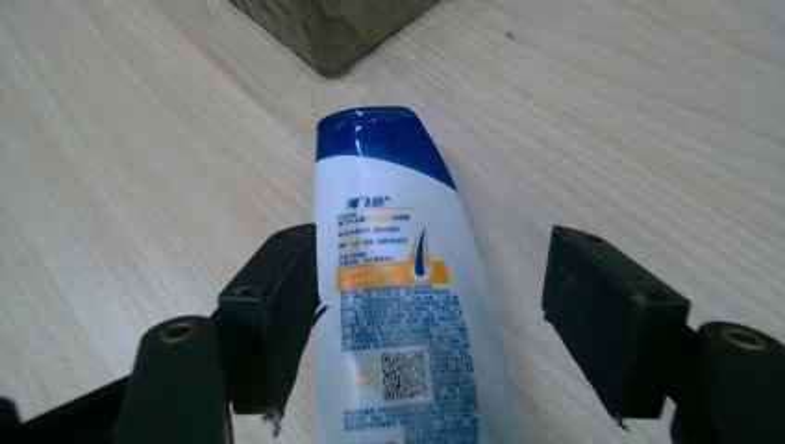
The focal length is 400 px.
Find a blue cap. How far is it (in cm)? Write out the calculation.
Position in the image: (376, 134)
Edges: (319, 125), (437, 149)
Size in the image = sqrt((437 - 319)^2 + (149 - 125)^2) = 120 px
Physical size ≈ 4.6 cm
Depth = focal length * physical size / size in the image = 400 * 4.6 / 120 = 15.3 cm
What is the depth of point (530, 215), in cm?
16.9
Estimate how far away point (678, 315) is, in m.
0.065
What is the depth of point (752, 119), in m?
0.183
